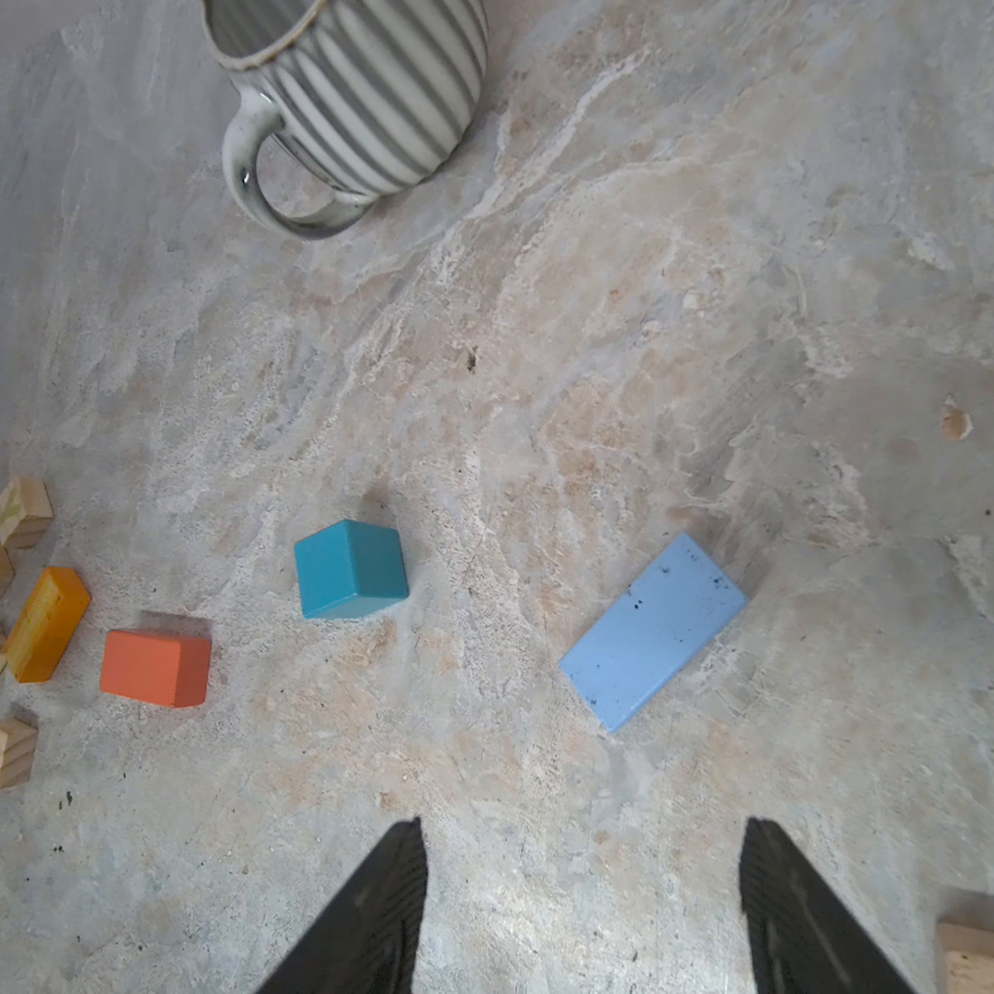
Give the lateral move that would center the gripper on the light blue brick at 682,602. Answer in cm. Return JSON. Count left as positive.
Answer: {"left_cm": -3.5}
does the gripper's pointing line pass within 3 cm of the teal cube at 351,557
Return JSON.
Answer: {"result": false}
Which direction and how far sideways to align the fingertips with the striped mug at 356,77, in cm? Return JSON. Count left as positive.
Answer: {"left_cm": 7.5}
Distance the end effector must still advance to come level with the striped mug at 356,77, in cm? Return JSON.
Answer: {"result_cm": 18.4}
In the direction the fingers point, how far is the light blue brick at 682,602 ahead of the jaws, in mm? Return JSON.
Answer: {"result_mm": 88}
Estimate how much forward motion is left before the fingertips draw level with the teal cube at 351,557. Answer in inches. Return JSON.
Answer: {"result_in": 5.0}
